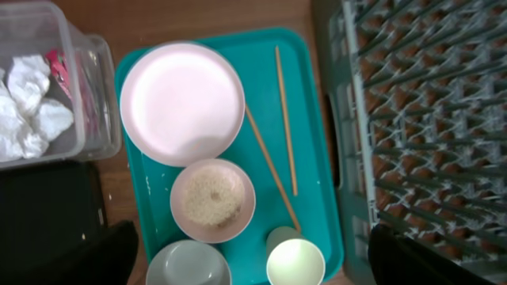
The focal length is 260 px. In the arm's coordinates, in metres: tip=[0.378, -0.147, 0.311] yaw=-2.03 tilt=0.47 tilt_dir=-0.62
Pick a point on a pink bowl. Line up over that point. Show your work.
Pink bowl: at (208, 234)
Where the gripper would land: (237, 168)
Error right in the picture ~ -0.040 m
Error up in the picture ~ -0.099 m
Picture right, in the arm's axes = (cos(yaw), sin(yaw)) = (cos(-2.03), sin(-2.03)) = (-0.443, -0.896)
Picture up, in the arm's axes = (-sin(yaw), cos(yaw)) = (0.896, -0.443)
Move = error right * picture right + error up * picture up = -0.040 * (-0.443, -0.896) + (-0.099) * (0.896, -0.443) = (-0.071, 0.080) m
Goal = tip + move = (0.378, -0.147) + (-0.071, 0.080) = (0.307, -0.067) m
Length of the move = sqrt((-0.071)**2 + 0.080**2) = 0.107 m
Lined up to begin with (within 0.02 m)? 0.107 >= 0.02, so no
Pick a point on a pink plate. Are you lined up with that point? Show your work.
Pink plate: at (182, 101)
Where the gripper would land: (237, 168)
Error right in the picture ~ -0.086 m
Error up in the picture ~ 0.100 m
Picture right, in the arm's axes = (cos(yaw), sin(yaw)) = (cos(-2.03), sin(-2.03)) = (-0.443, -0.896)
Picture up, in the arm's axes = (-sin(yaw), cos(yaw)) = (0.896, -0.443)
Move = error right * picture right + error up * picture up = -0.086 * (-0.443, -0.896) + 0.100 * (0.896, -0.443) = (0.128, 0.033) m
Goal = tip + move = (0.378, -0.147) + (0.128, 0.033) = (0.506, -0.114) m
Length of the move = sqrt(0.128**2 + 0.033**2) = 0.132 m
Lined up (within 0.02 m)? 0.132 >= 0.02, so no
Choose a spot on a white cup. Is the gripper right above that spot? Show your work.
White cup: at (296, 262)
Where the gripper would land: (237, 168)
Error right in the picture ~ 0.086 m
Error up in the picture ~ -0.133 m
Picture right, in the arm's axes = (cos(yaw), sin(yaw)) = (cos(-2.03), sin(-2.03)) = (-0.443, -0.896)
Picture up, in the arm's axes = (-sin(yaw), cos(yaw)) = (0.896, -0.443)
Move = error right * picture right + error up * picture up = 0.086 * (-0.443, -0.896) + (-0.133) * (0.896, -0.443) = (-0.157, -0.018) m
Goal = tip + move = (0.378, -0.147) + (-0.157, -0.018) = (0.221, -0.165) m
Length of the move = sqrt((-0.157)**2 + (-0.018)**2) = 0.158 m
Lined up (within 0.02 m)? 0.158 >= 0.02, so no
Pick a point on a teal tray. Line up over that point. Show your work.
Teal tray: at (247, 47)
Where the gripper would land: (237, 168)
Error right in the picture ~ 0.014 m
Error up in the picture ~ 0.190 m
Picture right, in the arm's axes = (cos(yaw), sin(yaw)) = (cos(-2.03), sin(-2.03)) = (-0.443, -0.896)
Picture up, in the arm's axes = (-sin(yaw), cos(yaw)) = (0.896, -0.443)
Move = error right * picture right + error up * picture up = 0.014 * (-0.443, -0.896) + 0.190 * (0.896, -0.443) = (0.164, -0.097) m
Goal = tip + move = (0.378, -0.147) + (0.164, -0.097) = (0.542, -0.244) m
Length of the move = sqrt(0.164**2 + (-0.097)**2) = 0.191 m
Lined up to begin with (within 0.02 m)? 0.191 >= 0.02, so no
